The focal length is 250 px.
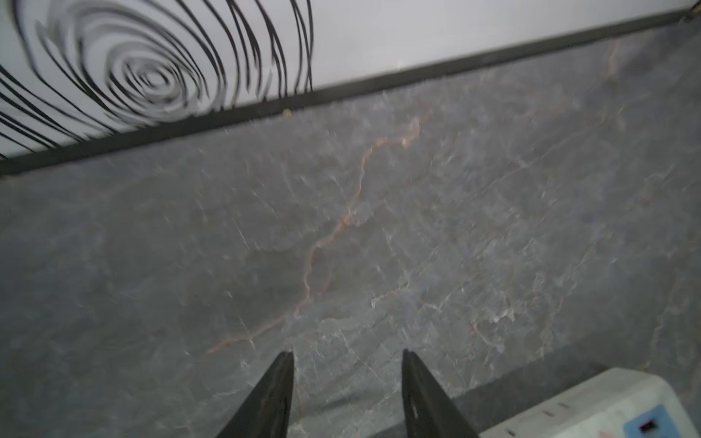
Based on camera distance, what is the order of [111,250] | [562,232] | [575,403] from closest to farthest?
[575,403] < [111,250] < [562,232]

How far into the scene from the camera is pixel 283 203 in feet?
0.69

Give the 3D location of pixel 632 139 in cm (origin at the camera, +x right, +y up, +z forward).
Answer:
(30.3, 8.3, 26.1)

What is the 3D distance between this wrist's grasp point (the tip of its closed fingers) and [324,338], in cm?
9.1

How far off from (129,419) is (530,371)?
27.8cm

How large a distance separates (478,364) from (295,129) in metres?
0.24

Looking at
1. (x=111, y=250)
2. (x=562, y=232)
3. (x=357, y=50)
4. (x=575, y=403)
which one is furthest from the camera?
(x=357, y=50)

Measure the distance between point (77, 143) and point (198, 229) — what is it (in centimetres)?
16.1

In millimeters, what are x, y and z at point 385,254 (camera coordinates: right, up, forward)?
(30, -25, 202)

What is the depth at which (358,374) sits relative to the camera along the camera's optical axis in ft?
0.57

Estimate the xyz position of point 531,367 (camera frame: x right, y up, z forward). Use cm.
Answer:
(13.7, -10.1, 18.3)

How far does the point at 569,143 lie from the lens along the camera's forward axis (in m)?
0.25

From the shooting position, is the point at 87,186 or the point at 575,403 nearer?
the point at 575,403

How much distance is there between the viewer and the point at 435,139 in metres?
0.24

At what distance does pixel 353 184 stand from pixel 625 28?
1.455 feet

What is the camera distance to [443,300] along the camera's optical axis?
194 mm

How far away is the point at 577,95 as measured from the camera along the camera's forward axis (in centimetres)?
27.5

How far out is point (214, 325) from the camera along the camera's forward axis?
0.18 meters

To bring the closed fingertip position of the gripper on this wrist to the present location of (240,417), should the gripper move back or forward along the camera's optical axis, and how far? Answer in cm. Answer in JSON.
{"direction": "back", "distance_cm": 3.2}

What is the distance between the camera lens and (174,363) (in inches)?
6.60

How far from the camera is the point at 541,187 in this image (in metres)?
0.23

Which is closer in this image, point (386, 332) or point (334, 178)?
point (386, 332)

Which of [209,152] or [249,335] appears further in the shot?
[209,152]

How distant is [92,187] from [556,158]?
1.395 ft

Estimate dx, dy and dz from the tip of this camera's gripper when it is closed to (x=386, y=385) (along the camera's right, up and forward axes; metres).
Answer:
(0.027, -0.057, 0.078)

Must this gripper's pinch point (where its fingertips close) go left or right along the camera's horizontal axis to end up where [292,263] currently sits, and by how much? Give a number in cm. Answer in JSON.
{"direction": "left", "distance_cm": 4.3}

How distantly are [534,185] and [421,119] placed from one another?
123mm
